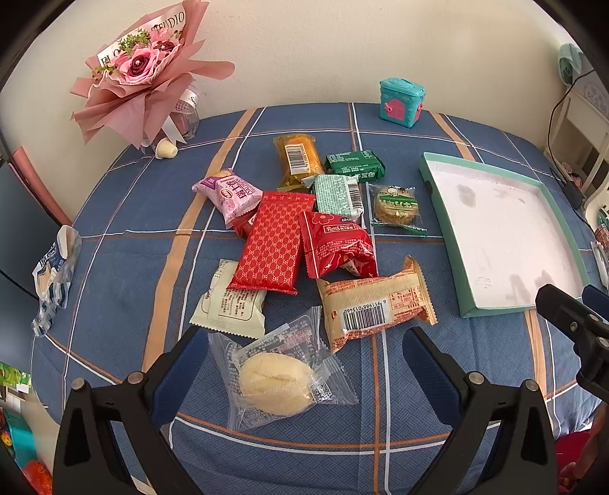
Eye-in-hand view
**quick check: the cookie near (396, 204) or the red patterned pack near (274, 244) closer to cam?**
the red patterned pack

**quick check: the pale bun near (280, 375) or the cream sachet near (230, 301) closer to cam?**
the pale bun

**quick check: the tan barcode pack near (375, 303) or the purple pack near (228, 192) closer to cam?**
the tan barcode pack

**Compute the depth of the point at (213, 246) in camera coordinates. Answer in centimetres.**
roughly 26.1 cm

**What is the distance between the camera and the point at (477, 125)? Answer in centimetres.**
roughly 39.3 cm

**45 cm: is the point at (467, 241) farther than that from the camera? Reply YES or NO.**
NO

